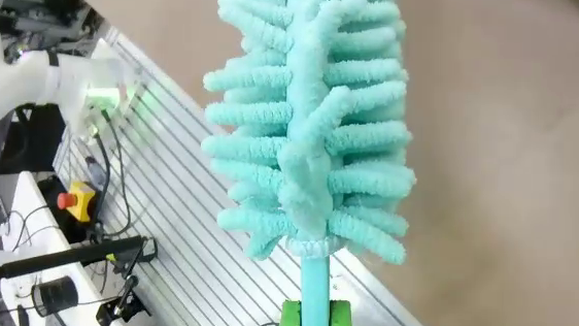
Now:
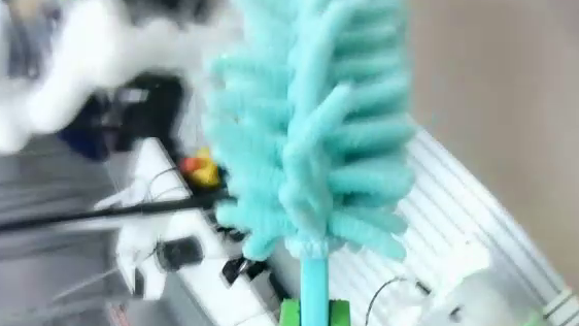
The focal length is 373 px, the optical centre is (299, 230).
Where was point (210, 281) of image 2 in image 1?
[88, 323]
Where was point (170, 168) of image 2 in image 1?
[42, 205]
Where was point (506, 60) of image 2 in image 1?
hidden
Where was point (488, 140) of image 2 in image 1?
hidden
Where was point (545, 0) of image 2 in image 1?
[423, 41]
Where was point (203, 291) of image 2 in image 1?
out of view
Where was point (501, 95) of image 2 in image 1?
hidden
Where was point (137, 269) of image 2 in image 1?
[20, 308]
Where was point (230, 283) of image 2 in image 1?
out of view
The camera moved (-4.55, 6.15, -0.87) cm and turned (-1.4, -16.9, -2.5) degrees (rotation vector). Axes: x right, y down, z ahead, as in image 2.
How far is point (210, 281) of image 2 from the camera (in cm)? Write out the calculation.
Match in image 1: (88, 323)
Lens distortion: too large to triangulate
Estimated depth ~ 91.1 cm
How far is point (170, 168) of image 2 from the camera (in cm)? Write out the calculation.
Match in image 1: (42, 205)
Lens distortion: too large to triangulate
Estimated depth ~ 97.3 cm
